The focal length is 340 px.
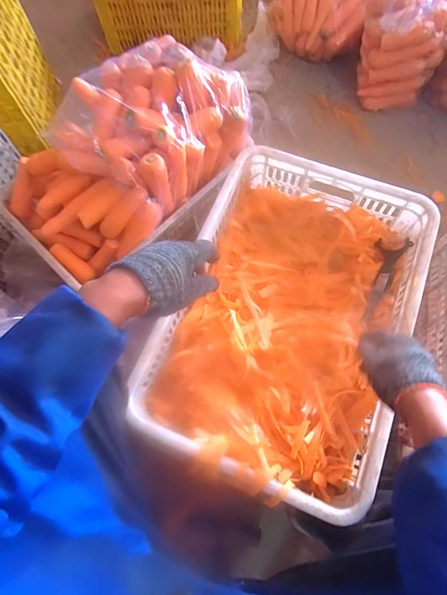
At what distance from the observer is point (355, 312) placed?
676 millimetres

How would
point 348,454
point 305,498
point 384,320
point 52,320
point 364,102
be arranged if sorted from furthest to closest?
point 364,102 > point 384,320 > point 348,454 > point 305,498 > point 52,320

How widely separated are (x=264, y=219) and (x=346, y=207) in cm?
18.5

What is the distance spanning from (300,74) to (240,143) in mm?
737

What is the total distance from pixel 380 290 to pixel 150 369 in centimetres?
48.5

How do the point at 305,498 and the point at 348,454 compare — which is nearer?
the point at 305,498

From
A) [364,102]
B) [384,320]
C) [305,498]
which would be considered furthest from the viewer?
[364,102]

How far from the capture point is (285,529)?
30.52 inches

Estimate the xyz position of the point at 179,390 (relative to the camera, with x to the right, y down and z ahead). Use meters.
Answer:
(-0.081, 0.172, 0.633)

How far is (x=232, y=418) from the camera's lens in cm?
59.6

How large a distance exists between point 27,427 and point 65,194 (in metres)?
0.550

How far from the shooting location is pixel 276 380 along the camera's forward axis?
24.52 inches

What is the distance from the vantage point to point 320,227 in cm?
77.8

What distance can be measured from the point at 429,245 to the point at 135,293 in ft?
1.875

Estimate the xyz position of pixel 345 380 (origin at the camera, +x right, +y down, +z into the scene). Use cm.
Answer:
(21.6, 14.8, 60.8)

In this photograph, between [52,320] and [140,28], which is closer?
[52,320]

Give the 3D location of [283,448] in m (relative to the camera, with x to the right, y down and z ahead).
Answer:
(0.101, 0.254, 0.573)

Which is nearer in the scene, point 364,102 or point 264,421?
point 264,421

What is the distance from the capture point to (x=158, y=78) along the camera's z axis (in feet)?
2.136

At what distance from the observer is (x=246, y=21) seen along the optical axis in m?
1.379

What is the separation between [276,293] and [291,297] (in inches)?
1.30

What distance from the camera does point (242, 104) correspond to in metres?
0.690

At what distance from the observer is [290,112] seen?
1197 mm
